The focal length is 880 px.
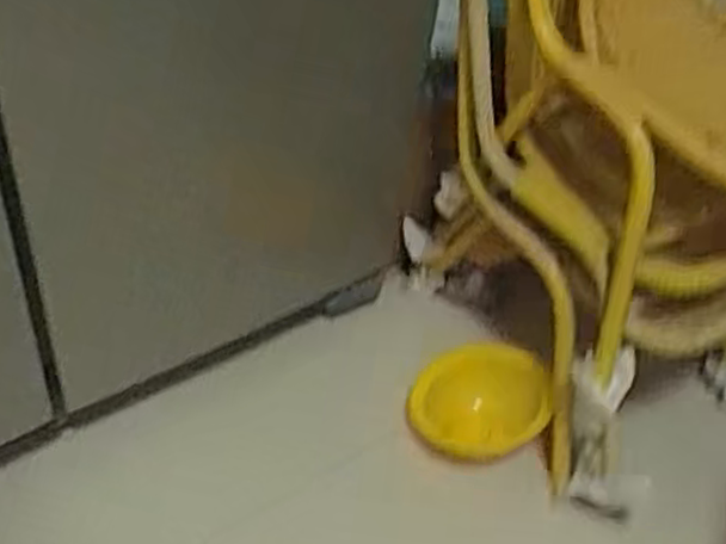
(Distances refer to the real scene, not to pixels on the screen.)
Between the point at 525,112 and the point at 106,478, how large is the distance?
715mm

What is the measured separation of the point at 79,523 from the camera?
115.1cm

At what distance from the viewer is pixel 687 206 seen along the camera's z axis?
93.7cm

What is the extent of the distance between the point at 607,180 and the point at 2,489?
0.87 metres

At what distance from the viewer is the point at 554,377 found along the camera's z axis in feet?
3.55

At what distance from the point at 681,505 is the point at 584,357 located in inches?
18.01

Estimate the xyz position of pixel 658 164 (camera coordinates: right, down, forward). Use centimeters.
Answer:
(29.7, -10.9, 90.0)

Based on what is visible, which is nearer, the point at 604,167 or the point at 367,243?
the point at 604,167

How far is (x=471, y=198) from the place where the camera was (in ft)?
3.69

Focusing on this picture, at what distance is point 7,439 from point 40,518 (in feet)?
0.66

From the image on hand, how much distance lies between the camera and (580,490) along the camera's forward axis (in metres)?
1.11

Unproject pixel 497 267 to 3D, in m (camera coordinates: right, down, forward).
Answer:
(0.197, -0.006, 1.305)

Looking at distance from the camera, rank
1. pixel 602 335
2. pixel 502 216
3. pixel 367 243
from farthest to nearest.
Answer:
1. pixel 367 243
2. pixel 502 216
3. pixel 602 335

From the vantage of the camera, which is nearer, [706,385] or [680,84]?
[680,84]

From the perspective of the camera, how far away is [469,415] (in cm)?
115.3

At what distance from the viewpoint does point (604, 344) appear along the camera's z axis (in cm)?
99.4

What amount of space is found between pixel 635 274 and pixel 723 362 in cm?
43.3

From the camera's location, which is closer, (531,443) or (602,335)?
(602,335)

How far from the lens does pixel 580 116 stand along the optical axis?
3.379 ft

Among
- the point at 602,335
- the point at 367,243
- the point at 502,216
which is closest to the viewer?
the point at 602,335

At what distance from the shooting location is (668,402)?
1336mm

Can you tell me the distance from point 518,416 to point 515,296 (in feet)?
0.80

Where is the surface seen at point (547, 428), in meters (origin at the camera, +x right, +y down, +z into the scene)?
(0.229, 0.195, 1.106)
